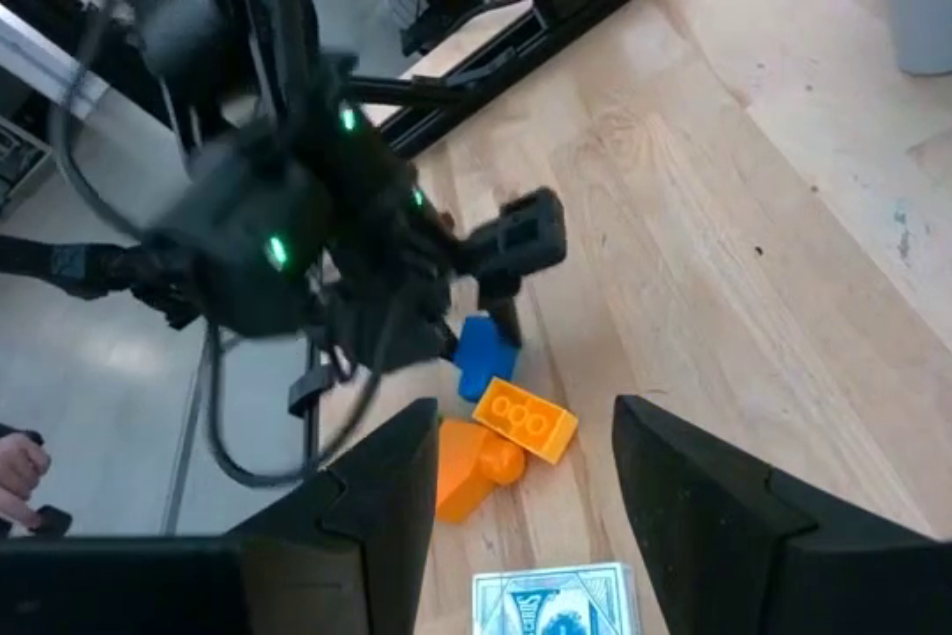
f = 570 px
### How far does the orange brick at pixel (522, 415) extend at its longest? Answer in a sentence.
Based on the photo, the length of the orange brick at pixel (522, 415) is estimated at 6.4 centimeters.

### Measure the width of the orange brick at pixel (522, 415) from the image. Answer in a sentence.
For the orange brick at pixel (522, 415), the width is 3.2 centimeters.

